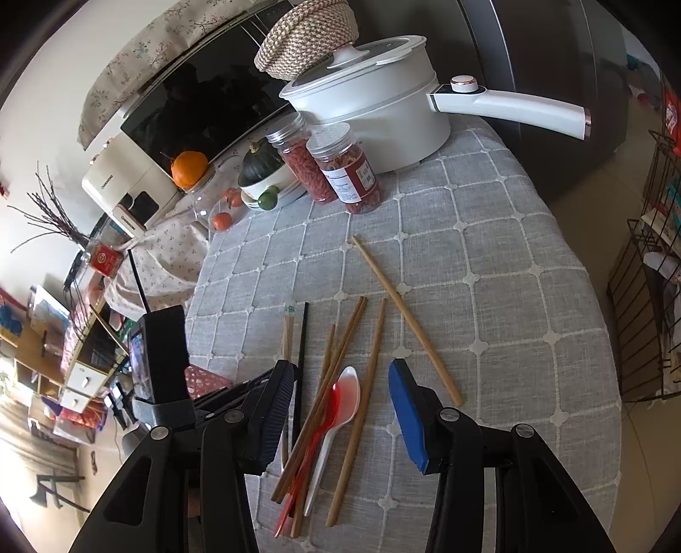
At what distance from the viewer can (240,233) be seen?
0.472 metres

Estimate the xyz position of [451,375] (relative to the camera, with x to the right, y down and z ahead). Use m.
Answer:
(0.093, 0.065, 0.204)

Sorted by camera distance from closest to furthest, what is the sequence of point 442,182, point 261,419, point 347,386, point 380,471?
point 261,419
point 380,471
point 347,386
point 442,182

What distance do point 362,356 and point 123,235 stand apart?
0.835 m

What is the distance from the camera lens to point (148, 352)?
0.116 metres

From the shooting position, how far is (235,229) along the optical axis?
491mm

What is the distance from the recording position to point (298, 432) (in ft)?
0.790

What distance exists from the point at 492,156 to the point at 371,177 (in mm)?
181

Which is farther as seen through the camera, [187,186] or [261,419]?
[187,186]

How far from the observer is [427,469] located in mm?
61

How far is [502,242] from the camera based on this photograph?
0.234 m

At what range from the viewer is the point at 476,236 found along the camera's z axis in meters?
0.252

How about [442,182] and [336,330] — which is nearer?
[336,330]

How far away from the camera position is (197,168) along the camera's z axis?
1.302 ft

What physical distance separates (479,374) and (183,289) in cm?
77.0

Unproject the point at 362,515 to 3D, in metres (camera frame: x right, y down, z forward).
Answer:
(0.018, 0.191, 0.173)

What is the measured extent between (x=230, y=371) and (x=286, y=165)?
31.9 cm
